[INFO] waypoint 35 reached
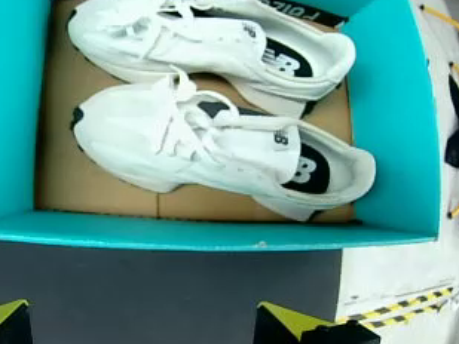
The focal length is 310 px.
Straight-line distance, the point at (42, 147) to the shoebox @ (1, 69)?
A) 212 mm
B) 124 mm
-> B
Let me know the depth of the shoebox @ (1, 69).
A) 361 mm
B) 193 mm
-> B
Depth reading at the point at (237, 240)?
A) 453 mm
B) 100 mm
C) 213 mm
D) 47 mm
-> C
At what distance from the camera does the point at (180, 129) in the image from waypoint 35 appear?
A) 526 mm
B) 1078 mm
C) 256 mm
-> C
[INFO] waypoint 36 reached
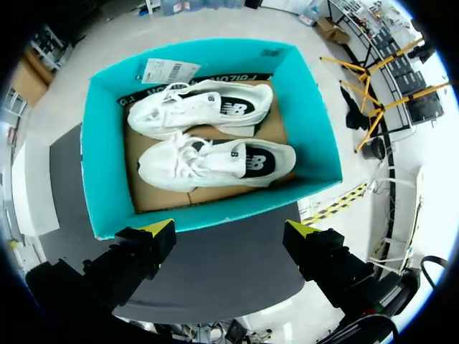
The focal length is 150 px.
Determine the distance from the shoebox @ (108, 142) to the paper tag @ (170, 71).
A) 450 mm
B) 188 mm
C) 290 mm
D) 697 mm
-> B
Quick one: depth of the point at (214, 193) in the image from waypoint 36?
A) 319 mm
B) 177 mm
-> A
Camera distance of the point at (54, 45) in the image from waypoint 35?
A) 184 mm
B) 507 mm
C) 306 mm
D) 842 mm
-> C
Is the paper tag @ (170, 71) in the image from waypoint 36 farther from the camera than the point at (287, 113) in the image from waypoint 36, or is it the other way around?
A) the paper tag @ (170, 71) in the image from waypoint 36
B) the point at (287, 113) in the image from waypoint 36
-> B
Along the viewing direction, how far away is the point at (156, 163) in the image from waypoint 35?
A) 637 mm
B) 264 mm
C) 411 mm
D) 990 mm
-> B
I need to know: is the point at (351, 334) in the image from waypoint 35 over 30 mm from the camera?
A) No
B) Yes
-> B
